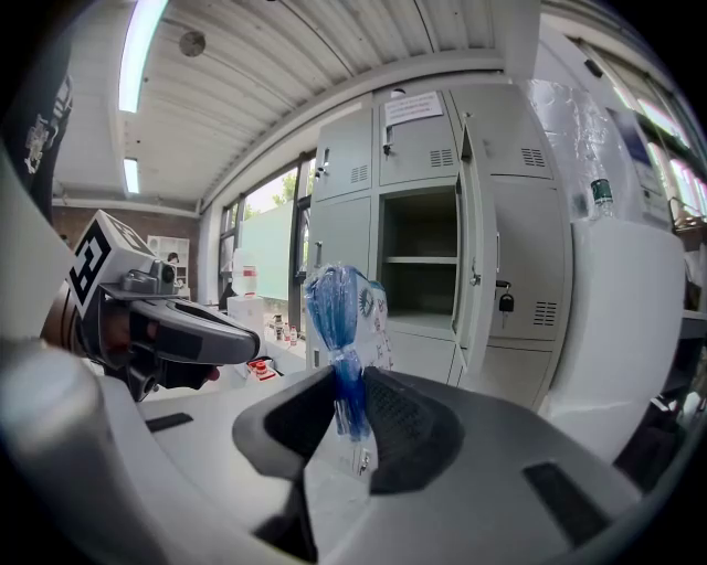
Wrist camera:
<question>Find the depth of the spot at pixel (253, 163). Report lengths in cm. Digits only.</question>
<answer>182.5</answer>
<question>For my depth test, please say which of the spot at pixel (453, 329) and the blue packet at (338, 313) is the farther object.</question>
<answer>spot at pixel (453, 329)</answer>
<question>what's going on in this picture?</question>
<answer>a black-fingered gripper is holding a crinkly clear and blue plastic package in front of a bank of grey metal lockers, with another gripper off to the left.</answer>
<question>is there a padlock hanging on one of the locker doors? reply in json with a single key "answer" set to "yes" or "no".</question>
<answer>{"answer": "yes"}</answer>
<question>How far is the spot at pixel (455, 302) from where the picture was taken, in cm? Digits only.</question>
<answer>41.4</answer>
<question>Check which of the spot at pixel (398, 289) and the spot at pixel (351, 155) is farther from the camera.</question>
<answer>spot at pixel (398, 289)</answer>
